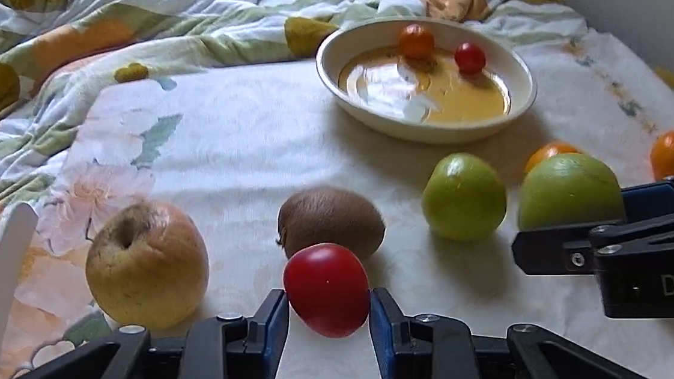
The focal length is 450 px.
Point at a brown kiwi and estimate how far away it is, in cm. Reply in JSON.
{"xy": [333, 224], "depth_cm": 24.6}
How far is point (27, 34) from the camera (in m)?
0.825
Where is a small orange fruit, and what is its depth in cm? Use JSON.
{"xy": [417, 42], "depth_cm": 41.4}
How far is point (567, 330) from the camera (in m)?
0.229
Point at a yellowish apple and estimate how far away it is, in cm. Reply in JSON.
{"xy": [146, 263], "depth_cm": 20.2}
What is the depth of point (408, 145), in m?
0.344
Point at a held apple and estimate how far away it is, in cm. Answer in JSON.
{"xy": [570, 191], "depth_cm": 15.7}
